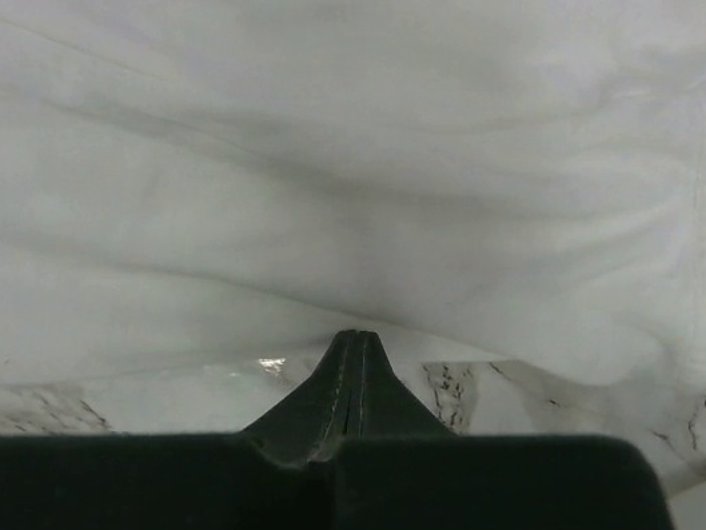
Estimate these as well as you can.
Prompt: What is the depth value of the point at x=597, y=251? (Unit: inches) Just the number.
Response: 5.9

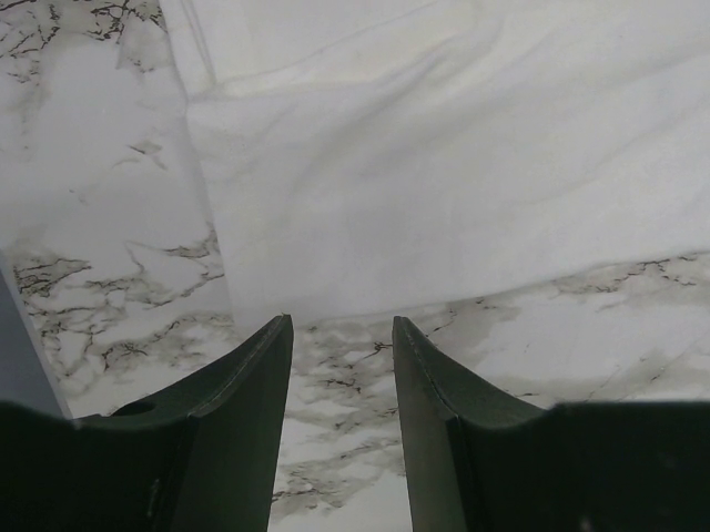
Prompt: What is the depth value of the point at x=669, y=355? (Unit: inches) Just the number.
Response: 9.3

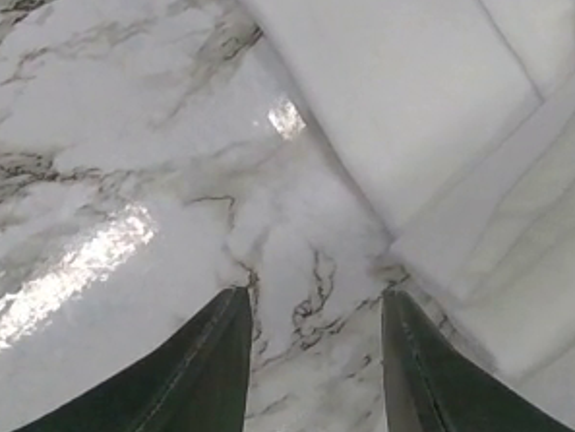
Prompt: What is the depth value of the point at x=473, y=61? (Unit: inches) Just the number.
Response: 11.2

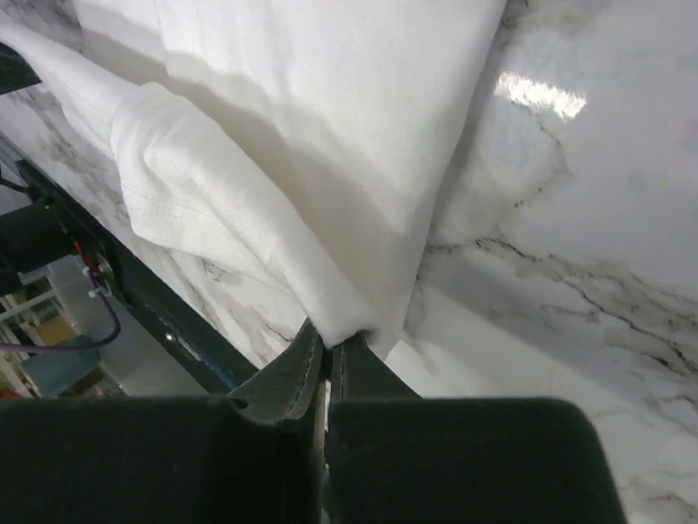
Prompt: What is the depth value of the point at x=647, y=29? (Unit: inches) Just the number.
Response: 3.3

